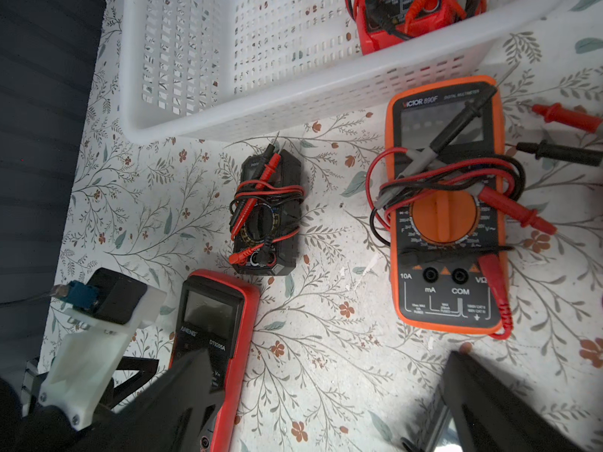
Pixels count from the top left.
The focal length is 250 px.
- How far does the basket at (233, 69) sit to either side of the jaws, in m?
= left: 0.134
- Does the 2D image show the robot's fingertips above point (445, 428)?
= yep
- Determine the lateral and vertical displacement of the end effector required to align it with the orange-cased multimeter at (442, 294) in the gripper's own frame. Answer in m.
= right: 0.081; down: 0.038
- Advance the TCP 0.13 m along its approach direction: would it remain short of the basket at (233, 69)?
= yep
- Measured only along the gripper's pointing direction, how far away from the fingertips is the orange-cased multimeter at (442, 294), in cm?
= 8.2
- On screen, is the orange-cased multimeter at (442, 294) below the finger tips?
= nope
